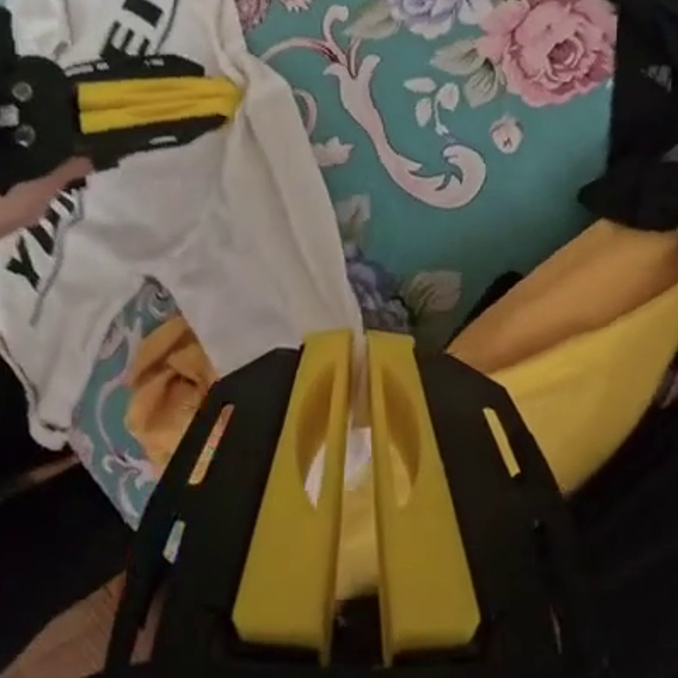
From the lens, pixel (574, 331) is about 23.0 cm away.
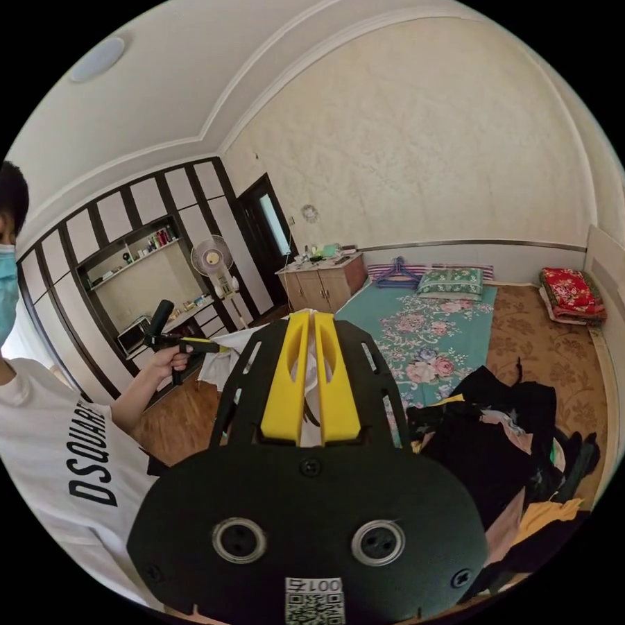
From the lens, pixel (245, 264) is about 357.5 cm away.
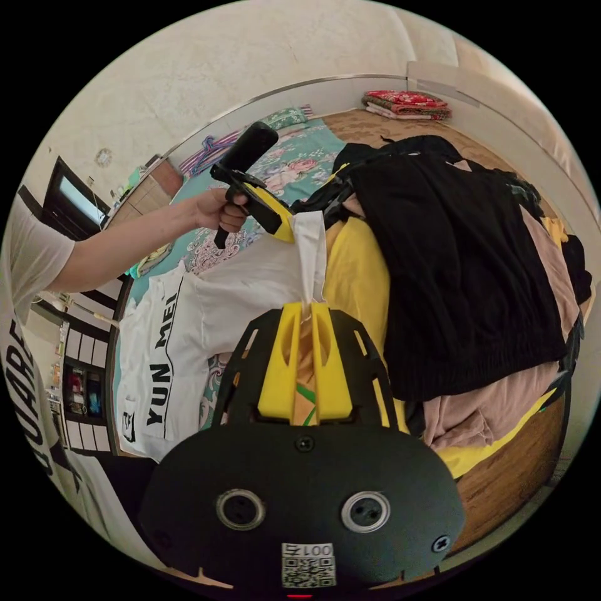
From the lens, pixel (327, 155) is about 60.3 cm away.
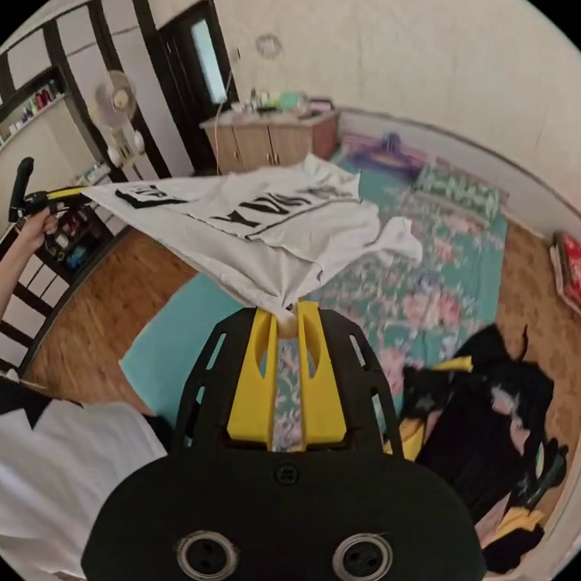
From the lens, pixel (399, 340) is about 74.2 cm away.
